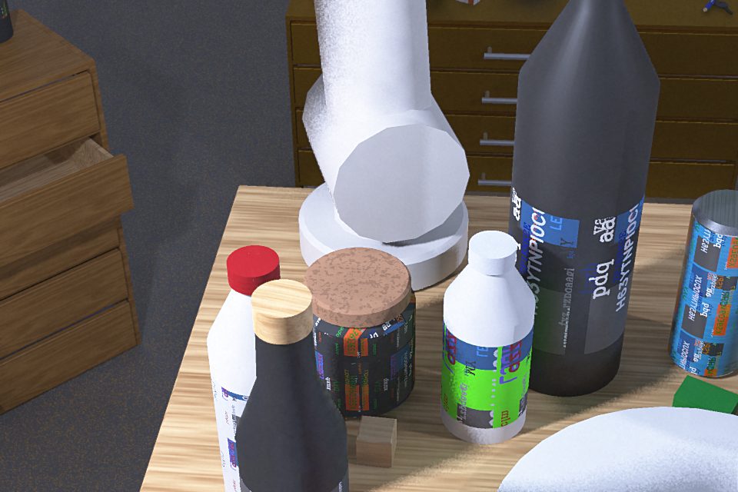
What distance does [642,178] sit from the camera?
2.574ft

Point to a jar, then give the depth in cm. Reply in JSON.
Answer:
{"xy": [364, 329], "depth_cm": 80.9}

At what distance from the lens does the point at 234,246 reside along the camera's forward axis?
1024 millimetres

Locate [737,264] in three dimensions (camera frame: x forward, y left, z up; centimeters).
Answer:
(82.1, -24.7, -1.3)

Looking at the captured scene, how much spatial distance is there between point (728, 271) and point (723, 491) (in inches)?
5.74

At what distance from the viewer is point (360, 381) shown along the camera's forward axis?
831 mm

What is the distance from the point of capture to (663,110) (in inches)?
93.76

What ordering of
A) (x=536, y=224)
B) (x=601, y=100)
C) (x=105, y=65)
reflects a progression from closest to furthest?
(x=601, y=100) → (x=536, y=224) → (x=105, y=65)

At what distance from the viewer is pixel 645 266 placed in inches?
39.15

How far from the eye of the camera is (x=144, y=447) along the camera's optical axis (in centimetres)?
210.5

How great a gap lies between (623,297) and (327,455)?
0.291 m

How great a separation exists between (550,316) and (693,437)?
0.125m

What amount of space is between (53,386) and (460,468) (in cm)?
152.7

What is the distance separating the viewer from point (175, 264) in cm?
251.8

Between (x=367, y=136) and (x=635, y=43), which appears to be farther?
(x=367, y=136)

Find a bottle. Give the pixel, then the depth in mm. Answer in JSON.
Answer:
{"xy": [289, 403], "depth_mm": 622}

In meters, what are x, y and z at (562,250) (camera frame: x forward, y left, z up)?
(0.799, -0.126, -0.003)

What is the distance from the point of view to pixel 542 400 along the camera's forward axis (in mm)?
871

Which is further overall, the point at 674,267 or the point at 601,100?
the point at 674,267
